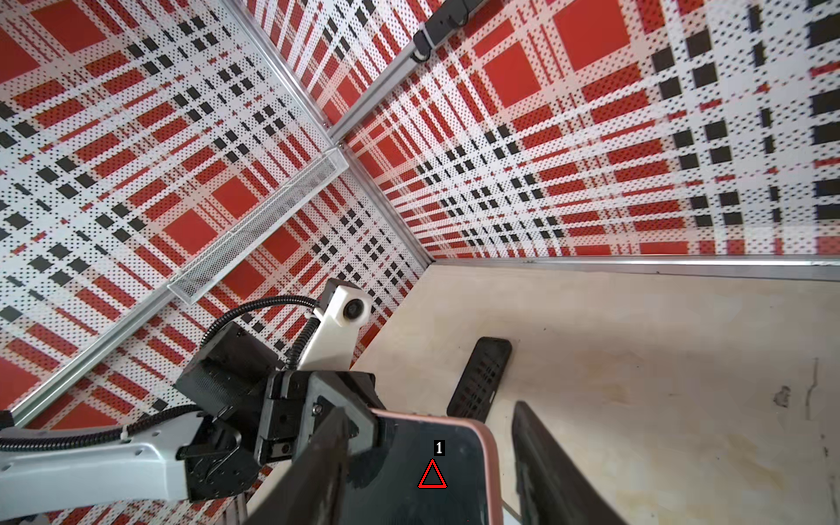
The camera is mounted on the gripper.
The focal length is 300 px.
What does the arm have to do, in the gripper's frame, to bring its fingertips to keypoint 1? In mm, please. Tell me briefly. Estimate: 5 mm to the right, 89 mm down and 35 mm forward.
